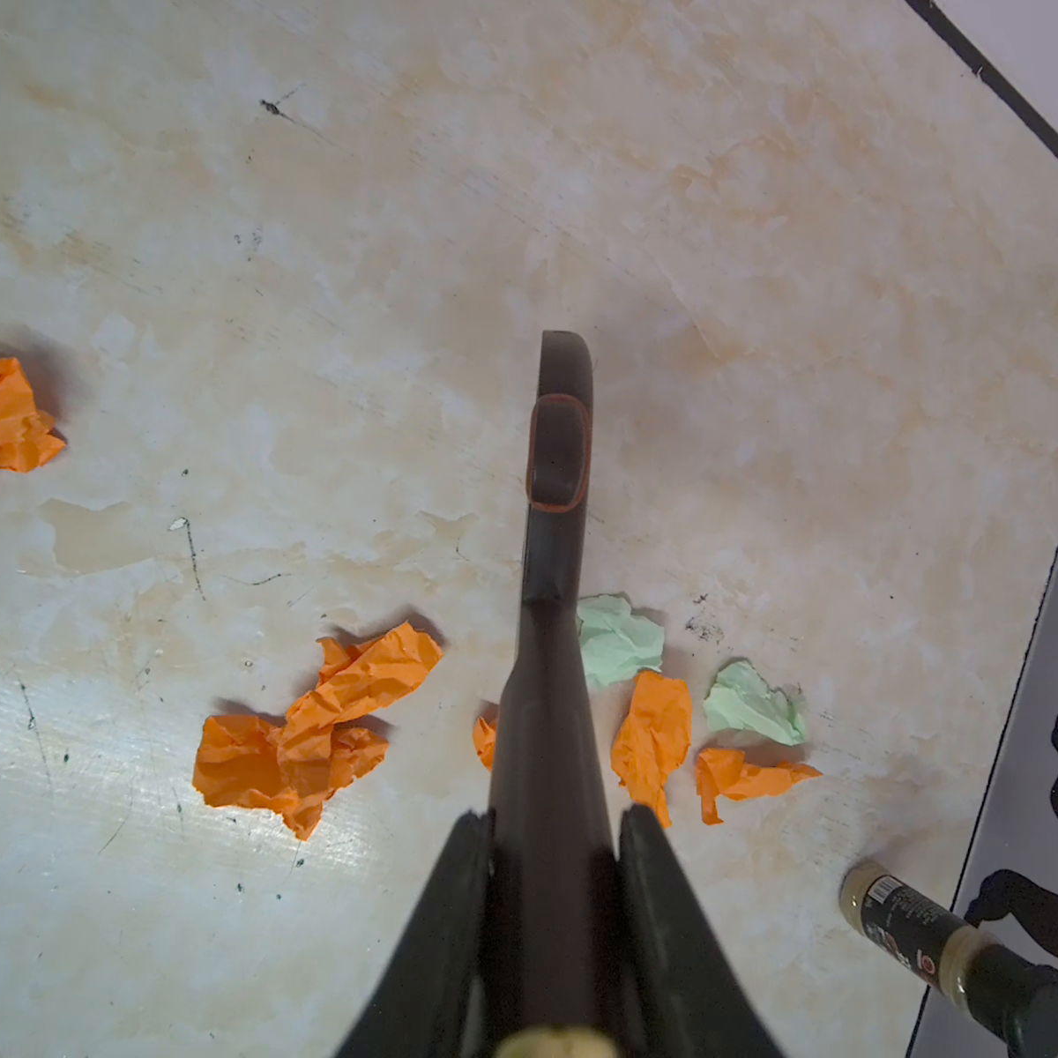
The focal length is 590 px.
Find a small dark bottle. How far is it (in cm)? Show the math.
Pixel: (999, 989)
Opposite edges: (935, 986), (981, 931)
Size in the image = sqrt((981 - 935)^2 + (986 - 931)^2) = 72 px
Real size: about 3.6 cm
Distance from the camera = focal length * real size / size in the image = 590 * 3.6 / 72 = 29.5 cm
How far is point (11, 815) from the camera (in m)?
0.239
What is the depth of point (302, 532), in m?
0.274
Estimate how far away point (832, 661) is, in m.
0.373
